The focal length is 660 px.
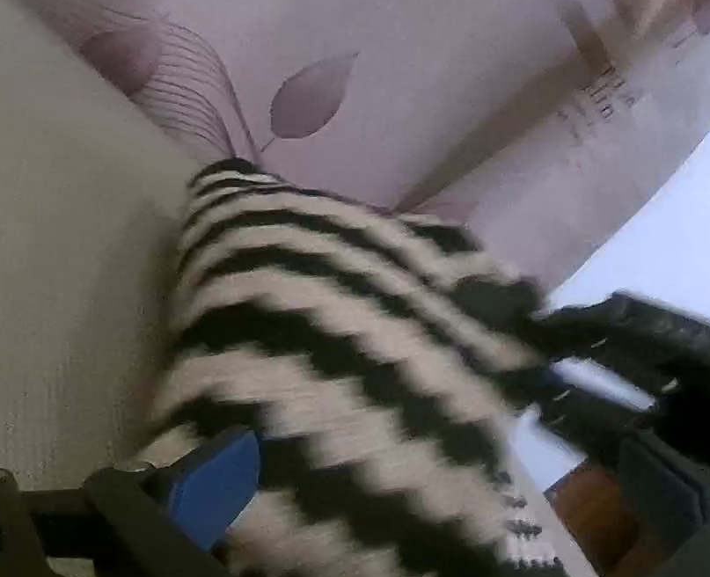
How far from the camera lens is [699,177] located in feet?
2.446

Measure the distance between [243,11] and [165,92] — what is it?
8.2 centimetres

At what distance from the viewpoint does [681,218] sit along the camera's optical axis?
77.7 cm

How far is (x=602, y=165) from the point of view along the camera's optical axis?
65.2 cm

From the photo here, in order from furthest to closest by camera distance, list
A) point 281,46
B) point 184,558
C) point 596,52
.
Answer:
point 596,52 → point 281,46 → point 184,558

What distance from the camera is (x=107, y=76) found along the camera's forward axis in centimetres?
44.5

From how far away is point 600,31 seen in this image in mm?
567

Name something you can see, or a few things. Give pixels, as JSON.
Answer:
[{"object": "black-and-white zigzag knit garment", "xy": [346, 382]}]

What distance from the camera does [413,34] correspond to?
518mm

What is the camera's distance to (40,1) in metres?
0.388

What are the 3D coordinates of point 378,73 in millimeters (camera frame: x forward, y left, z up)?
(530, -17, 176)

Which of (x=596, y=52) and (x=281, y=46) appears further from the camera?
(x=596, y=52)

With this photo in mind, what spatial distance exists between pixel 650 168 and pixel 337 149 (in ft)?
1.187

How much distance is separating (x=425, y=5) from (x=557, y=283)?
1.258 feet

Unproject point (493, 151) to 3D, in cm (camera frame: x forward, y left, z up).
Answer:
(61.2, -12.9, 12.9)

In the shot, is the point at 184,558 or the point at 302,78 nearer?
the point at 184,558

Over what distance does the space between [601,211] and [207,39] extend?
1.517 feet

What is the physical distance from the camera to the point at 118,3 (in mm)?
412
